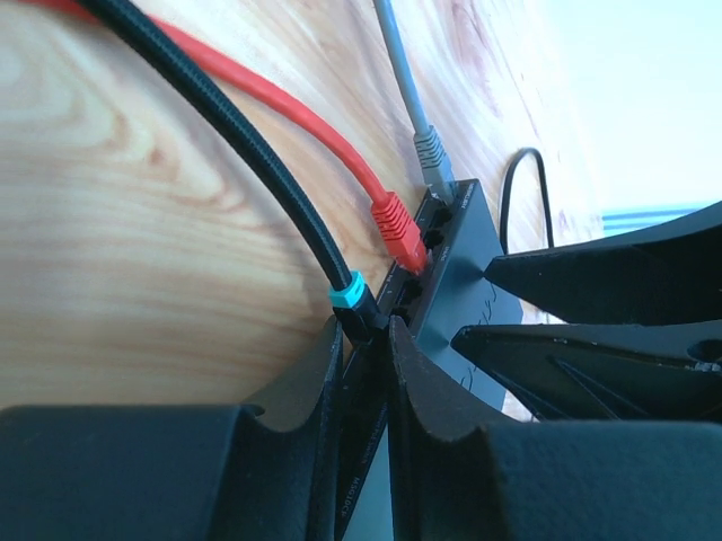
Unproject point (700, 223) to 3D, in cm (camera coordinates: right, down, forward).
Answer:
(12.3, -1.9, 16.2)

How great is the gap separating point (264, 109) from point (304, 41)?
33 millimetres

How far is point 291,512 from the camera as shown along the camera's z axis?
5.8 centimetres

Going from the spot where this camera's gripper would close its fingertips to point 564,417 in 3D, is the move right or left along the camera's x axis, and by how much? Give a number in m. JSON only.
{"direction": "right", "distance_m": 0.072}

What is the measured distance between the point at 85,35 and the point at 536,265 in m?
0.175

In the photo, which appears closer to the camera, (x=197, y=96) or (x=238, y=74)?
(x=197, y=96)

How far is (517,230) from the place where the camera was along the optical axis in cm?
34.4

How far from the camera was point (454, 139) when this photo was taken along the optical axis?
24.5 cm

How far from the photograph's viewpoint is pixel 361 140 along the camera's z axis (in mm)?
170

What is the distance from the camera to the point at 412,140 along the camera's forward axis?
20.4 cm

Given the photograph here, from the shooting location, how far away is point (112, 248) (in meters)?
0.092

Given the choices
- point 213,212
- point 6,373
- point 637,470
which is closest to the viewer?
point 637,470

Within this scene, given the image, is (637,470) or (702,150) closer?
(637,470)

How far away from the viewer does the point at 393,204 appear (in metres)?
0.157

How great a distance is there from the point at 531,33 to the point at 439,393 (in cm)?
41.3

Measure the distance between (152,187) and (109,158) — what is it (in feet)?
0.035

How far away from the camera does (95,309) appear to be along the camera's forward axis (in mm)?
89

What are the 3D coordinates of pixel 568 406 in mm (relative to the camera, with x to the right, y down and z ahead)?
(71, 47, 155)

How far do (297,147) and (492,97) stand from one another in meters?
0.210

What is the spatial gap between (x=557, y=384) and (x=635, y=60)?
464mm

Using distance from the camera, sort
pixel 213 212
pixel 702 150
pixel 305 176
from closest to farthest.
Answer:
pixel 213 212, pixel 305 176, pixel 702 150

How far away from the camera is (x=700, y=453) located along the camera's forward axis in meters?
0.032

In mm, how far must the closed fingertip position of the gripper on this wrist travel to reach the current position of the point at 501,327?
50

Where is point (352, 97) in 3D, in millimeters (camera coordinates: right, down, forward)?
(-6, -66, 165)

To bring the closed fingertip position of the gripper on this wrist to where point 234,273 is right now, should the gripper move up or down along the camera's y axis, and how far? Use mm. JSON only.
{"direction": "up", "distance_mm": 21}

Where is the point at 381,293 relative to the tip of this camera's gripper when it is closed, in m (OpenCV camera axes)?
(0.006, -0.013, 0.022)

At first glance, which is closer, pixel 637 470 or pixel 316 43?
pixel 637 470
